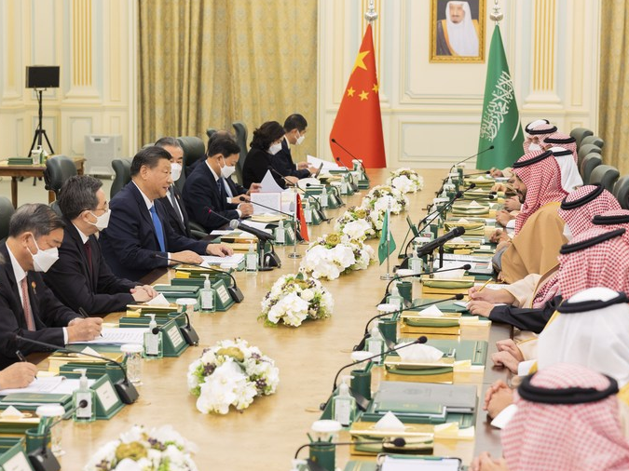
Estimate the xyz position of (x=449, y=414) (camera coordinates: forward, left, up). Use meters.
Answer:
(3.27, -0.39, -0.51)

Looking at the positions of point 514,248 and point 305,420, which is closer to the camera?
point 305,420

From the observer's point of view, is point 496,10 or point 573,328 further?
point 496,10

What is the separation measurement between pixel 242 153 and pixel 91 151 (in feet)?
12.0

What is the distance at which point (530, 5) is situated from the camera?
13.1 metres

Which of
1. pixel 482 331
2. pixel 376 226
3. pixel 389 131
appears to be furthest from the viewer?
pixel 389 131

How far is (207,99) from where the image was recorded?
14298 millimetres

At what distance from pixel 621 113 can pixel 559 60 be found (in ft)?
4.53

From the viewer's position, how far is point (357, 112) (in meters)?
11.0

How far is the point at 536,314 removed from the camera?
438 cm

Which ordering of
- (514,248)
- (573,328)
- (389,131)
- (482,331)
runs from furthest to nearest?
(389,131) > (514,248) > (482,331) > (573,328)

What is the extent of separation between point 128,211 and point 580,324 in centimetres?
345

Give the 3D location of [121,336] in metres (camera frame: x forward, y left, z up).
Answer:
(4.15, 0.70, -0.37)

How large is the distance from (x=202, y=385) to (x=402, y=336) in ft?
3.56

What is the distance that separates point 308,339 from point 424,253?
3.52ft

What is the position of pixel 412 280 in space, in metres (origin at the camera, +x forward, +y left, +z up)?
(5.29, -0.45, -0.21)

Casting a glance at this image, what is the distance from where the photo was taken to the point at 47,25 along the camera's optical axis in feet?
46.1

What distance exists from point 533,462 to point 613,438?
16cm

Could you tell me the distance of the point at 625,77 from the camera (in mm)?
13888

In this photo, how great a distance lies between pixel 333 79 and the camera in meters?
13.5

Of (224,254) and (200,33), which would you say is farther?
(200,33)

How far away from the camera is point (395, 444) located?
2.92 metres

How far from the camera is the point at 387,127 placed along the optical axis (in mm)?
13456
